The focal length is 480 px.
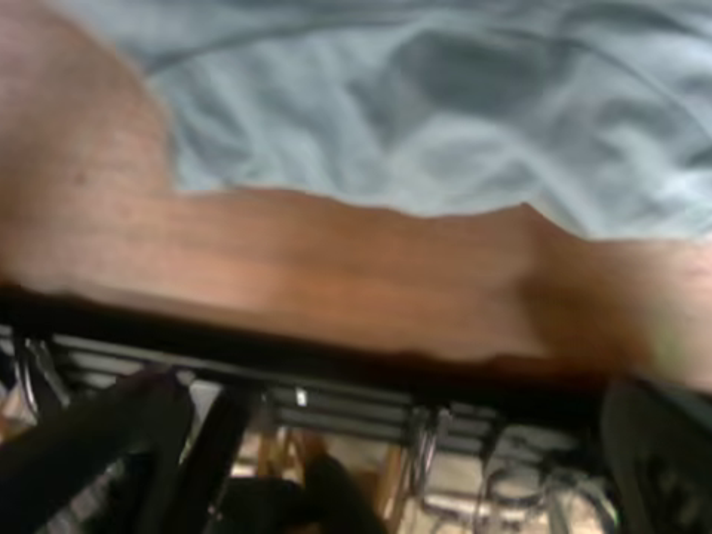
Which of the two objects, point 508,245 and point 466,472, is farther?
point 466,472

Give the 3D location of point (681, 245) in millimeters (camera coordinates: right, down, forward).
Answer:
(132, -9, 184)

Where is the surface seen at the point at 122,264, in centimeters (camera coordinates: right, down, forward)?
(-11.9, -0.1, 25.7)

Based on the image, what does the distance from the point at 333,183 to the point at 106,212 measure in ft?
0.408

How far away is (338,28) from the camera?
154mm

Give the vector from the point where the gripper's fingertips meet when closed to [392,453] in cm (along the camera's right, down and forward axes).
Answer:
(1.5, 7.8, 19.7)

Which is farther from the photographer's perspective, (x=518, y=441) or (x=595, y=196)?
(x=518, y=441)

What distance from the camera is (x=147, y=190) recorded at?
0.219 meters

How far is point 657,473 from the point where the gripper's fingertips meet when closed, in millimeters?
46

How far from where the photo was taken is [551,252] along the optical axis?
0.199 metres

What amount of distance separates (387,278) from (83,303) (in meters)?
0.181

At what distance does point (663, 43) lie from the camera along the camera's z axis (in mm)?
133

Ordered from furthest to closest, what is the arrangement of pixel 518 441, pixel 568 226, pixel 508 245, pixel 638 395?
pixel 518 441, pixel 508 245, pixel 568 226, pixel 638 395

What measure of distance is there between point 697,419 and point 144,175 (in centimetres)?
21.3

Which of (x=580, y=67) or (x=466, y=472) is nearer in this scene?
(x=580, y=67)

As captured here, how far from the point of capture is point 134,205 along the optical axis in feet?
0.743

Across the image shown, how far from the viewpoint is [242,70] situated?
0.172 m

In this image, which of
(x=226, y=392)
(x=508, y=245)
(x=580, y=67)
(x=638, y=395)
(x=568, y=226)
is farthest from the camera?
(x=226, y=392)

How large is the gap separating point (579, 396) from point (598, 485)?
0.046 meters

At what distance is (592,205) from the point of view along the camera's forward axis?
14.9cm

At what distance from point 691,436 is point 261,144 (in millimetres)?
160

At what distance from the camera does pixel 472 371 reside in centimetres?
26.3

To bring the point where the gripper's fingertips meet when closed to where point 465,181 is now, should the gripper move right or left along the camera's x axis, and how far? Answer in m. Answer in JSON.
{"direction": "right", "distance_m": 0.028}

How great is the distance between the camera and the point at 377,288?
23.3 centimetres

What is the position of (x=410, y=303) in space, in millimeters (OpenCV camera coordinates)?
(27, 18, 236)

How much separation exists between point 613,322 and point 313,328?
0.151m

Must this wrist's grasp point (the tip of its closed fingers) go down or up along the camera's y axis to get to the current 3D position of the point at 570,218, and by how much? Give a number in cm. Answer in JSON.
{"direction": "up", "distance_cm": 5.1}
